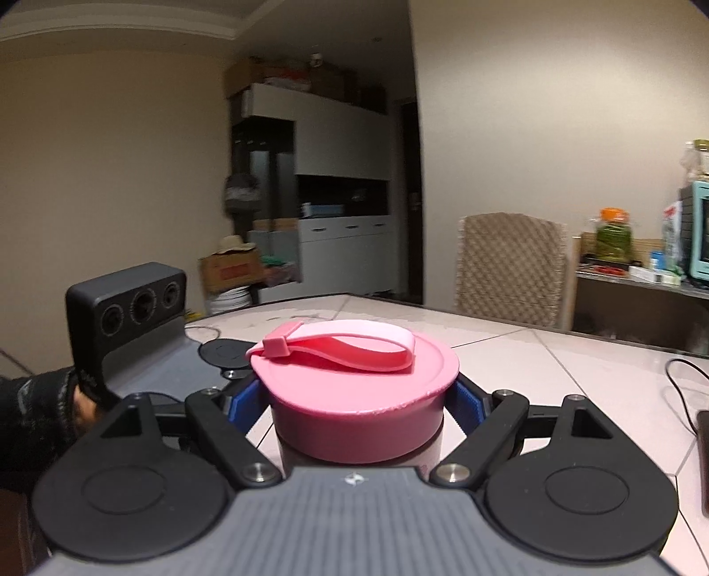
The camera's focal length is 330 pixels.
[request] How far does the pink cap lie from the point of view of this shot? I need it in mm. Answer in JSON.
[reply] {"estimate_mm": 108}
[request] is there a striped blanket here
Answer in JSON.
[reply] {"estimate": false}
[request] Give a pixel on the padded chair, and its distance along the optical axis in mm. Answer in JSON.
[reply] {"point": [510, 270], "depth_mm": 1124}
